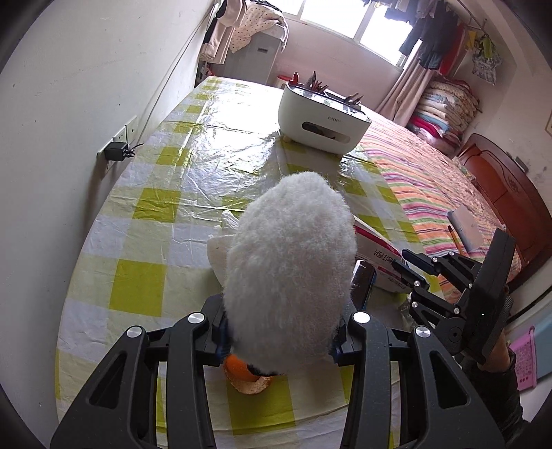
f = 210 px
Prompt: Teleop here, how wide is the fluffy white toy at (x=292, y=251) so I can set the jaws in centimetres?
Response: Approximately 5.2 centimetres.

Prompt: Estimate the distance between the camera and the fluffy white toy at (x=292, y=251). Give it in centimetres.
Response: Approximately 7.5 centimetres.

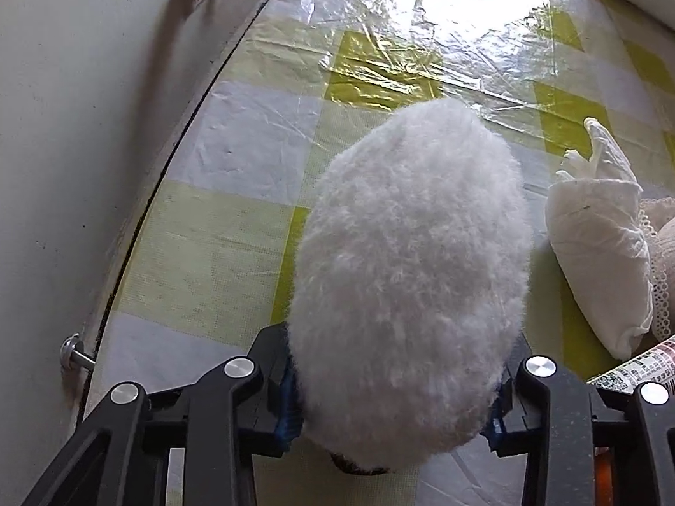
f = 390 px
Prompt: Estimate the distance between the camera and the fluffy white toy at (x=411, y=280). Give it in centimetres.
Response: Approximately 7.5 centimetres.

